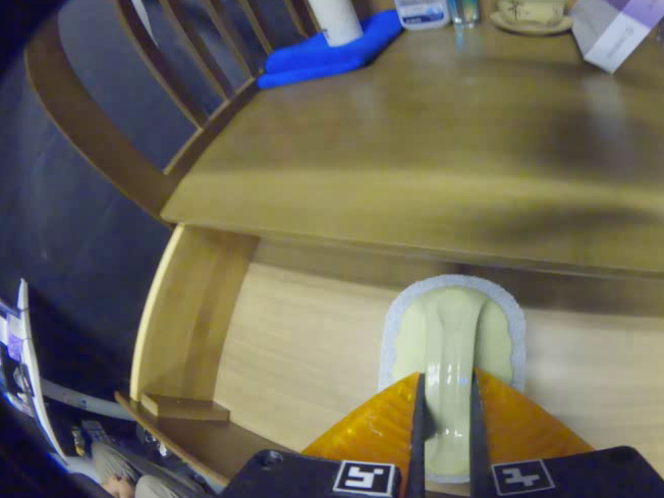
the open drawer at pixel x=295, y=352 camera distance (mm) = 279
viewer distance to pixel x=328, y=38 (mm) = 307
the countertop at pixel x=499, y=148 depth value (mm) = 159
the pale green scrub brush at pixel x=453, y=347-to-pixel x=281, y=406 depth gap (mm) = 135
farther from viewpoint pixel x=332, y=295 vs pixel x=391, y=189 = pixel x=332, y=295
